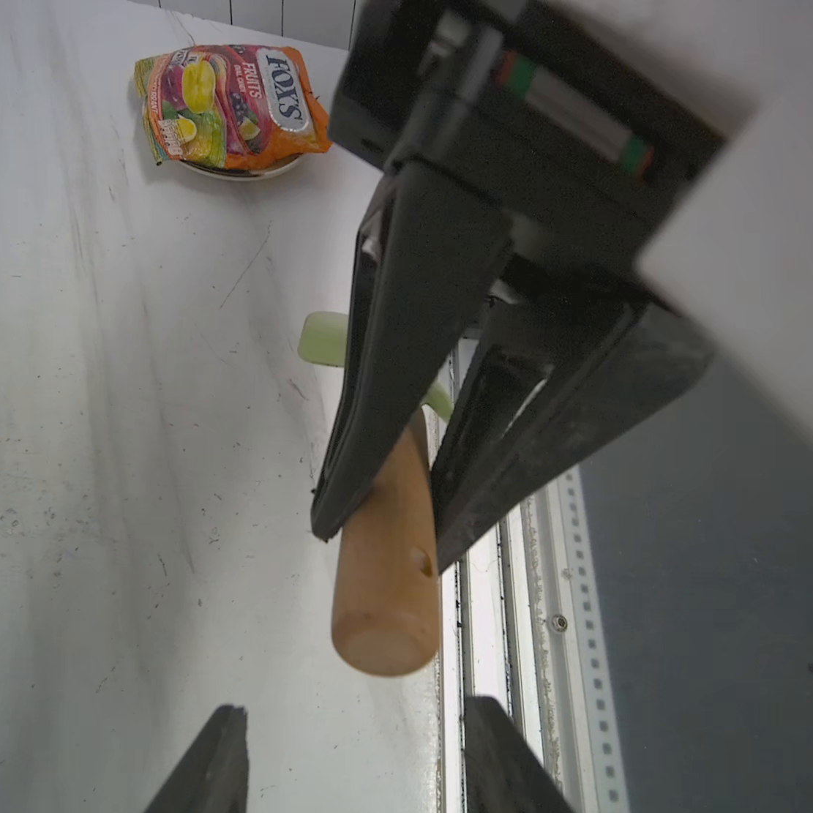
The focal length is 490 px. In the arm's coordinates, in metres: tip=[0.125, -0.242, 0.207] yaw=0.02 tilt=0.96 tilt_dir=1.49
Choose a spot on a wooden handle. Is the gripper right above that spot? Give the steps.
Wooden handle: at (385, 629)
Where the gripper would land: (283, 718)
Gap right in the picture ≈ 0.010 m
Gap up in the picture ≈ 0.016 m
Picture right, in the arm's axes = (cos(yaw), sin(yaw)) = (cos(0.02), sin(0.02)) = (1.000, 0.020)
Picture up, in the arm's axes = (-sin(yaw), cos(yaw)) = (-0.020, 1.000)
Move = gap right · picture right + gap up · picture up = 0.010 · (1.000, 0.020) + 0.016 · (-0.020, 1.000) = (0.010, 0.016) m
New position = tip + move = (0.125, -0.242) + (0.010, 0.016) = (0.135, -0.226) m
Distance to move = √(0.010² + 0.016²) = 0.019 m
Lined up (within 0.02 m)? 0.019 < 0.02, so yes
